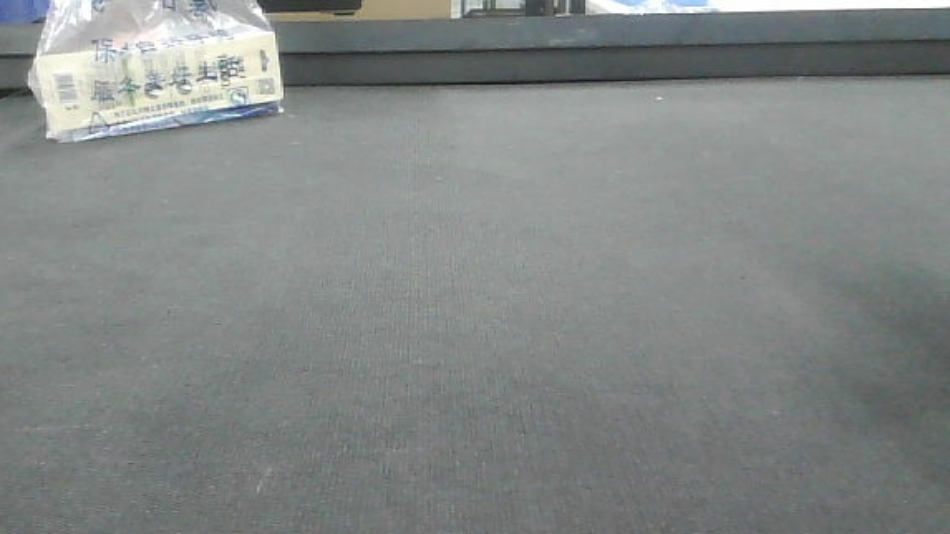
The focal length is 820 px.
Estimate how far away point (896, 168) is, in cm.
65.5
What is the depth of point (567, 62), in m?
1.017
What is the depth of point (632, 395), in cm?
35.9
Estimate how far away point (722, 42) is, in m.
1.007
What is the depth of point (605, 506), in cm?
29.0
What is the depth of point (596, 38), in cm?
100.1
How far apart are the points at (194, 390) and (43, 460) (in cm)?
7.0
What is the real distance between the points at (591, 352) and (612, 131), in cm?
44.8
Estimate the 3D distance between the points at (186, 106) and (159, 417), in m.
0.575
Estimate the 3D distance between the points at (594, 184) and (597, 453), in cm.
37.2
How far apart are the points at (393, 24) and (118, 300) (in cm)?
67.8
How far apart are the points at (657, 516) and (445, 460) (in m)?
0.081
